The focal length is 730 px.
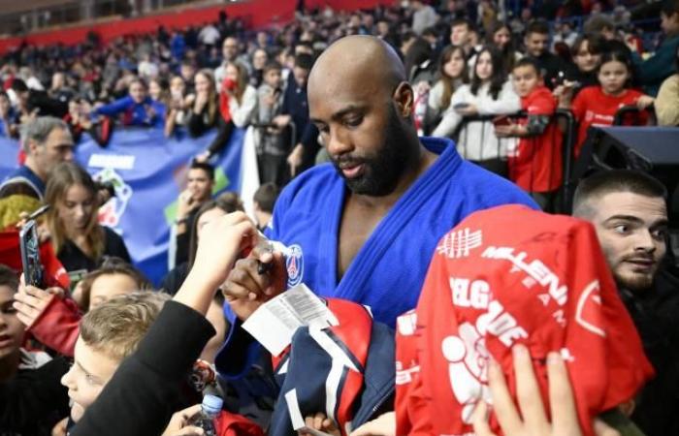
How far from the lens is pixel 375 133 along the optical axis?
1708mm

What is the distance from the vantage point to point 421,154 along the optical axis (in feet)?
6.07

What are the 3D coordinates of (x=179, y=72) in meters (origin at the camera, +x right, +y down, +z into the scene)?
(-3.51, -3.21, 16.08)

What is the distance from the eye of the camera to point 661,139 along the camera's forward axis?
2.59m

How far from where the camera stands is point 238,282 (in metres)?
1.55

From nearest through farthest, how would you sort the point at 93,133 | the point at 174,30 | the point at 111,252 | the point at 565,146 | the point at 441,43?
the point at 111,252 → the point at 565,146 → the point at 93,133 → the point at 441,43 → the point at 174,30

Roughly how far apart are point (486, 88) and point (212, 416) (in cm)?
396

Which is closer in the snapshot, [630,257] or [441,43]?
[630,257]

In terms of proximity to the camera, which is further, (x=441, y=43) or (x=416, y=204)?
(x=441, y=43)

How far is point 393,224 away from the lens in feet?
5.64

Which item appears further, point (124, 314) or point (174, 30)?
point (174, 30)

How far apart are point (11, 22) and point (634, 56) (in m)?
29.1

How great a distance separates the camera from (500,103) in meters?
4.79

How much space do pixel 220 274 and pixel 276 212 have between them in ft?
2.47

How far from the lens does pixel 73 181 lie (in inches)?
137

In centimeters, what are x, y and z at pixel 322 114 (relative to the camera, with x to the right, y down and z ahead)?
(-4, -24, 171)

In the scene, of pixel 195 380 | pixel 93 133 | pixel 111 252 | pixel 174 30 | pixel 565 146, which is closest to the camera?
pixel 195 380

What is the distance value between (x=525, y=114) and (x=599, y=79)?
630 millimetres

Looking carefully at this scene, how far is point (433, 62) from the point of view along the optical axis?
19.9ft

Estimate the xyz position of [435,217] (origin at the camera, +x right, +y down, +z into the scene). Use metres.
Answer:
(0.22, 0.00, 1.71)

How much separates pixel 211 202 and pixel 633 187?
2.53 m

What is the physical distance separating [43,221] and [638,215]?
2.72 meters

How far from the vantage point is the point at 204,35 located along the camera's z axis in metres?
18.7
